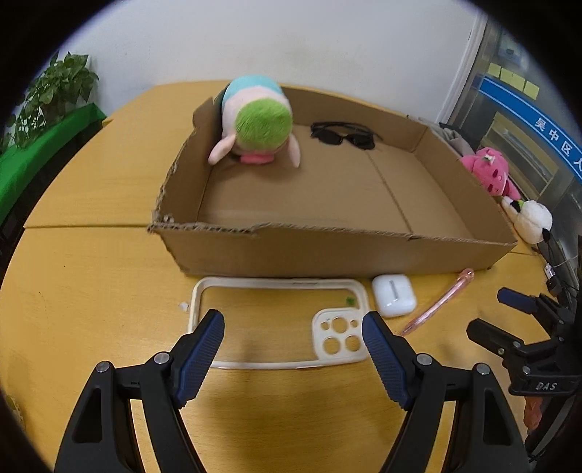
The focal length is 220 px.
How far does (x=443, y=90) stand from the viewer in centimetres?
67.3

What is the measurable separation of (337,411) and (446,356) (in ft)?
0.443

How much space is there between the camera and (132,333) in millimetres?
143

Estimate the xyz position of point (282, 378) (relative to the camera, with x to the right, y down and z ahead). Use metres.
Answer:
(-0.008, 0.096, 0.150)

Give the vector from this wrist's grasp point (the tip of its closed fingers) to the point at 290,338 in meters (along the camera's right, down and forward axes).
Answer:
(-0.002, 0.035, 0.040)

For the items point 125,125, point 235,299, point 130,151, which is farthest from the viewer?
point 125,125

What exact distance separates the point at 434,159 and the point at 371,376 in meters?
0.459

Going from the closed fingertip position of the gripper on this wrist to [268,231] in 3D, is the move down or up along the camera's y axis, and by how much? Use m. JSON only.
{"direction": "up", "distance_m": 0.046}

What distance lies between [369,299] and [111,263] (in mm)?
262

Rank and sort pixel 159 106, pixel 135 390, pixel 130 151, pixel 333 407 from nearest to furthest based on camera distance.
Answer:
pixel 135 390 → pixel 333 407 → pixel 130 151 → pixel 159 106

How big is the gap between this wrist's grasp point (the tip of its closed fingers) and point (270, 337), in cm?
5.4

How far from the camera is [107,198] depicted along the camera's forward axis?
21.7 centimetres

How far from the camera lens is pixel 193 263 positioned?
0.511 feet

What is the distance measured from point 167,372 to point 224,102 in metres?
0.308

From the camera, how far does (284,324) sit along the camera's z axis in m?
0.177

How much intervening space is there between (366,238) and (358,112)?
36.4cm

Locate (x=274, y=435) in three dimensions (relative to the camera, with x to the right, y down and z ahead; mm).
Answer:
(-13, 133, 122)

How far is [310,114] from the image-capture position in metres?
0.372

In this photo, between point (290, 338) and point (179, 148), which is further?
point (179, 148)

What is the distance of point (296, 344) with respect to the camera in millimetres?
169

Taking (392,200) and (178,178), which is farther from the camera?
(392,200)

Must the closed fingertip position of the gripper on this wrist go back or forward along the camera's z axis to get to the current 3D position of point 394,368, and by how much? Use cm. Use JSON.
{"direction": "back", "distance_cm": 5.7}

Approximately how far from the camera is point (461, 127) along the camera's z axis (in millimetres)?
779

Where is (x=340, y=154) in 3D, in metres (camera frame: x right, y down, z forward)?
(0.082, -0.167, 0.354)

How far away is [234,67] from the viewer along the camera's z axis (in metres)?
0.620

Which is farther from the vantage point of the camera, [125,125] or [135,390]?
[125,125]

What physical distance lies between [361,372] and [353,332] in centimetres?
3.6
